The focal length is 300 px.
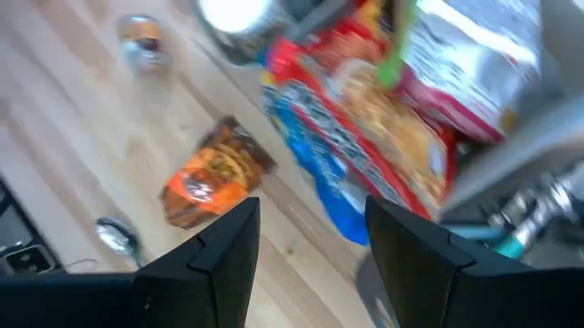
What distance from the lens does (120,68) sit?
1.173 ft

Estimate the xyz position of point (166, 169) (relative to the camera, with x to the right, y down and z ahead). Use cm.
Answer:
(-14.4, 0.8, 34.5)

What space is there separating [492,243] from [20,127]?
59.4 cm

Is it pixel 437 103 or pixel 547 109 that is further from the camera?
pixel 547 109

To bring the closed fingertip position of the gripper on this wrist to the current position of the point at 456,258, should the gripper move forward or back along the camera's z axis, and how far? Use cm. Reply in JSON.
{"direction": "back", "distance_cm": 4.8}

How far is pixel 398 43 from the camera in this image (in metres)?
0.142

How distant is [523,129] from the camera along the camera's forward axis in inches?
7.74

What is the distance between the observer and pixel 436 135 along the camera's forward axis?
0.188 metres

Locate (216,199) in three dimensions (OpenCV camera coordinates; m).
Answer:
(-0.075, 0.039, 0.303)

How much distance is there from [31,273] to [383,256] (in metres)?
0.480

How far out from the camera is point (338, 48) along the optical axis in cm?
16.1

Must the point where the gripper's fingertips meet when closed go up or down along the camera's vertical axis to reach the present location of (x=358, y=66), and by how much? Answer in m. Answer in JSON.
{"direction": "up", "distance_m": 0.069}

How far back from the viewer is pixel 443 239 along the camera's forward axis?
71 millimetres

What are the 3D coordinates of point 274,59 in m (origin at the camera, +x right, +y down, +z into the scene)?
(-0.008, -0.051, 0.147)

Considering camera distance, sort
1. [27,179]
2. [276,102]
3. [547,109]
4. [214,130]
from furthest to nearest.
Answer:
[27,179] > [214,130] > [547,109] > [276,102]

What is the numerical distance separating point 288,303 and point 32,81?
456 mm

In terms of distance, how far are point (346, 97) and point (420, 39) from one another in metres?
0.047

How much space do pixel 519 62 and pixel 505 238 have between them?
5.12 inches

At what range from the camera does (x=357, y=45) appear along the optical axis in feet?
0.546

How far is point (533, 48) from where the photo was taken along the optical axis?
0.170m

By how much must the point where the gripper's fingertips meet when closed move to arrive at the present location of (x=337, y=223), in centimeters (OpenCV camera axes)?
(1.3, 1.3, 4.2)

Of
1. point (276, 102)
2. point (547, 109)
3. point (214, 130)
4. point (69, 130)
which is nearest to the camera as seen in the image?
point (276, 102)

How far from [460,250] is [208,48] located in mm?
314

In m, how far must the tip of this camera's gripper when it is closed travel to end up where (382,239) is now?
0.026

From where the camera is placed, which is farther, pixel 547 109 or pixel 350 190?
pixel 547 109

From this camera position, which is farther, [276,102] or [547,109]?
[547,109]

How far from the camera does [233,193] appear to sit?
30.5 centimetres
